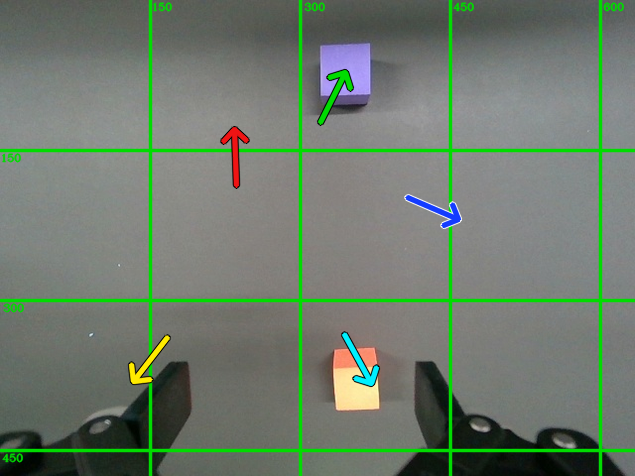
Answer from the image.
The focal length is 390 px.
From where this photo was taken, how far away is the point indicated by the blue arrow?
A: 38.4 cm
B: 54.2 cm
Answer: B: 54.2 cm
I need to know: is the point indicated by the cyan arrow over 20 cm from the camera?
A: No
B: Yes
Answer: B: Yes
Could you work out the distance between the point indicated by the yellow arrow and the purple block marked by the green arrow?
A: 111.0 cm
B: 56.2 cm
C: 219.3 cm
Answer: B: 56.2 cm
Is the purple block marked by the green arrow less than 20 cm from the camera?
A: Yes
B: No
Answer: B: No
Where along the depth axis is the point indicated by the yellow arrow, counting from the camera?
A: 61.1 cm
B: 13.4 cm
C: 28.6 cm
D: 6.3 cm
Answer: A: 61.1 cm
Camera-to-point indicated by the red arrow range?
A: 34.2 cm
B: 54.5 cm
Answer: B: 54.5 cm
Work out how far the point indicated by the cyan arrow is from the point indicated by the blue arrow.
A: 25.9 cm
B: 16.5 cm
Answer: A: 25.9 cm
